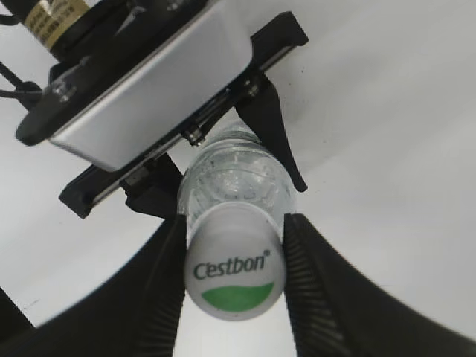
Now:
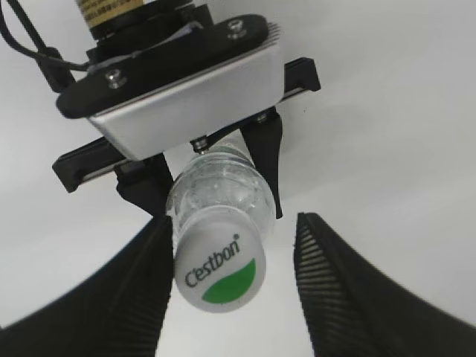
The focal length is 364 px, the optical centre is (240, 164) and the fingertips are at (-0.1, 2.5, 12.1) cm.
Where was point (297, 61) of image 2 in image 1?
[276, 19]
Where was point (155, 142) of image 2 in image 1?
[126, 145]
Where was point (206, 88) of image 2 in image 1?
[159, 71]
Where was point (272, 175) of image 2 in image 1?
[283, 150]
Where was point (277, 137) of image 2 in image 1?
[277, 107]
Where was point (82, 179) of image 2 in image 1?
[92, 202]
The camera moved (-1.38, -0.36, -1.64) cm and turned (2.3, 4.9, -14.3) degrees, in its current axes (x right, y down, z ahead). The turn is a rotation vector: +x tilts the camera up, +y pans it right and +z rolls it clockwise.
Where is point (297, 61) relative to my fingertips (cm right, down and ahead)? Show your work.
Match in image 1: (276, 19)
Lens distortion: small
Corrected for the turn = (276, 19) rotated by (-2.3, -4.9, 14.3) degrees = (277, 46)
Disparity in x = 277 - 297 = -20 px
Pixels from centre = 277 - 240 = 37 px
Depth = (focal length × move right - pixels from centre × move ahead) / disparity = (364 × (-1.38) - 37 × (-1.64)) / (-20) = (-502.32 - (-60.68)) / (-20) = -441.64 / (-20) = 22.1 cm
Right of the camera = (x - centre x) × depth / focal length = (297 - 240) × 22.1 / 364 = 3.5 cm
Down from the camera = (y - centre y) × depth / focal length = (61 - 164) × 22.1 / 364 = -6.3 cm
Offset = (right, down, depth) - fingertips = (3.5, -6.3, 22.1) - (-0.1, 2.5, 12.1) = (3.6, -8.8, 10.0) cm
Between the fingers? no
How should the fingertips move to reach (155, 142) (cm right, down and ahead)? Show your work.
Match in image 1: (126, 145)
Lens distortion: small
Corrected for the turn = (126, 145) rotated by (-2.3, -4.9, 14.3) degrees = (98, 127)
Disparity in x = 98 - 155 = -57 px
Pixels from centre = 98 - 240 = -142 px
Depth = (focal length × move right - pixels from centre × move ahead) / disparity = (364 × (-1.38) - (-142) × (-1.64)) / (-57) = (-502.32 - 232.88) / (-57) = -735.2 / (-57) = 12.9 cm
Right of the camera = (x - centre x) × depth / focal length = (155 - 240) × 12.9 / 364 = -3.0 cm
Down from the camera = (y - centre y) × depth / focal length = (142 - 164) × 12.9 / 364 = -0.8 cm
Offset = (right, down, depth) - fingertips = (-3.0, -0.8, 12.9) - (-0.1, 2.5, 12.1) = (-2.9, -3.3, 0.8) cm
Between the fingers? no
